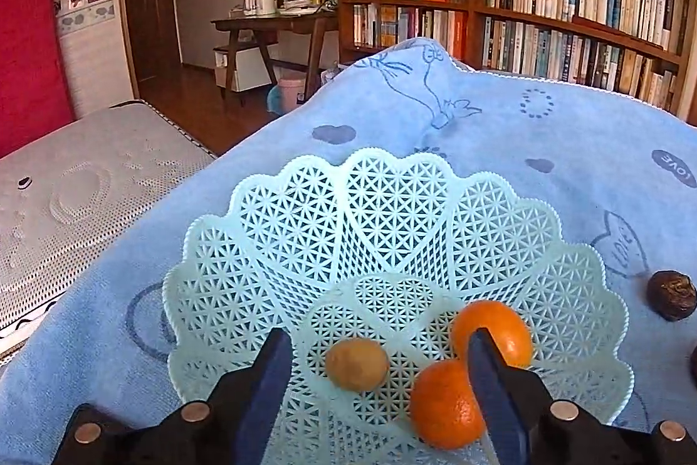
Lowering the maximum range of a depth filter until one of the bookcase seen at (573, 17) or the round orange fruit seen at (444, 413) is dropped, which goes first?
the bookcase
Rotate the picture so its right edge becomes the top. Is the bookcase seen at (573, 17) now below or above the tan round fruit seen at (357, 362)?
above
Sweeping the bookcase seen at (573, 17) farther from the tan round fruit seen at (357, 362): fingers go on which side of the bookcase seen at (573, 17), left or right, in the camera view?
left
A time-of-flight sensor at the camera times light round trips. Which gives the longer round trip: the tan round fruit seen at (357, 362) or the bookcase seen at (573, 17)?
the bookcase
